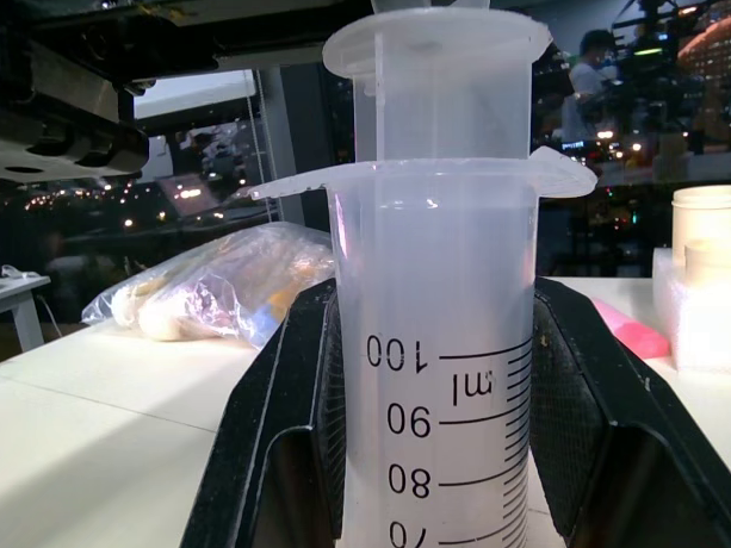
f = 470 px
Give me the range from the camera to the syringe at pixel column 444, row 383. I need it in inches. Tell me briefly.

Around 2.7 in.

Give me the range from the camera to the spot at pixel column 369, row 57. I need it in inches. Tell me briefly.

Around 2.9 in.

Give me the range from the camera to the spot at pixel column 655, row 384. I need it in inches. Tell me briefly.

Around 2.4 in.

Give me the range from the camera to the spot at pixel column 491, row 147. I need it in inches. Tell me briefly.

Around 2.9 in.

